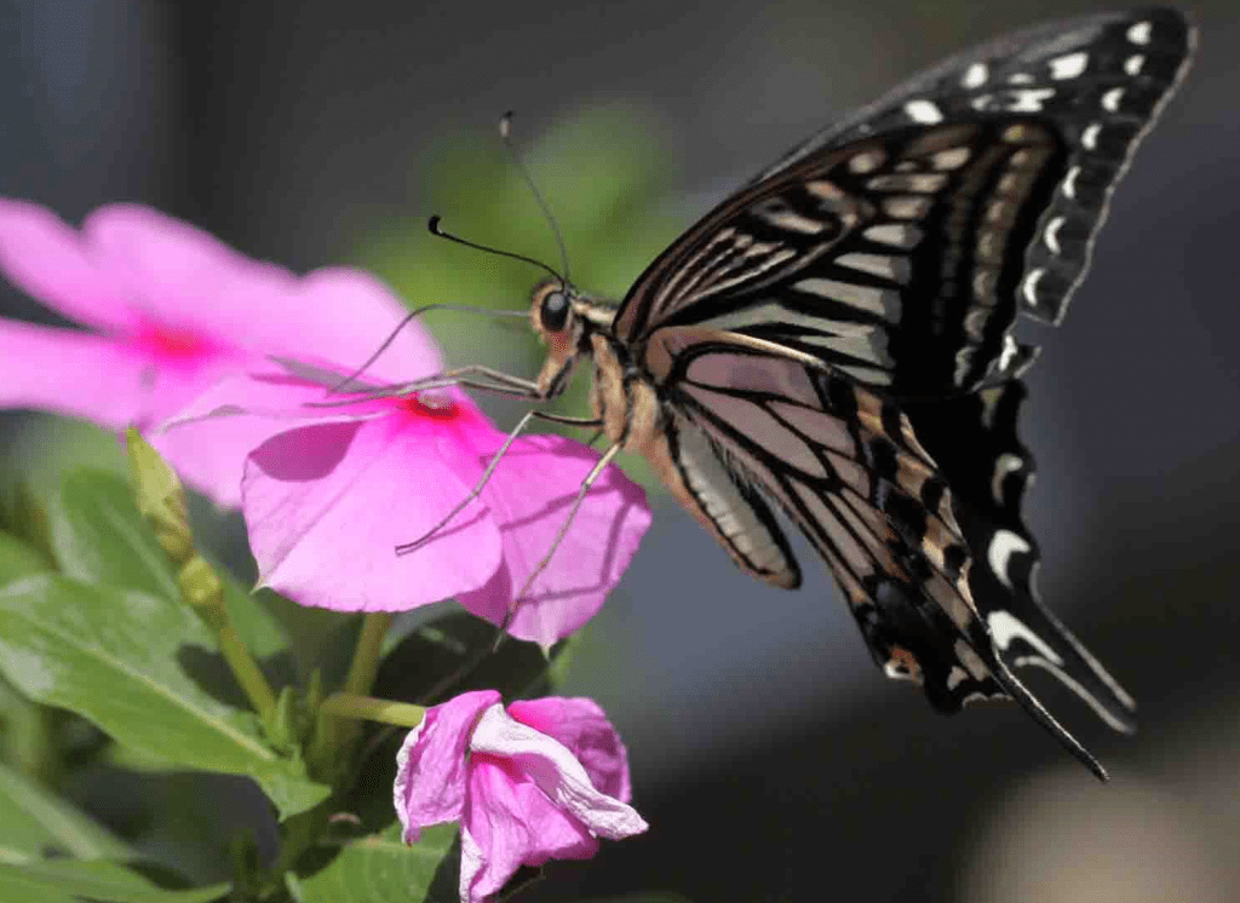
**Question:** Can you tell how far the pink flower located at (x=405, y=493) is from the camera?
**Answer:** 15.0 cm.

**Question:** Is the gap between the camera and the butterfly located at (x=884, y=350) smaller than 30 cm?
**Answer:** Yes.

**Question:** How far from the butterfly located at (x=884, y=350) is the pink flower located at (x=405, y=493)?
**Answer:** Straight line: 4.3 cm.

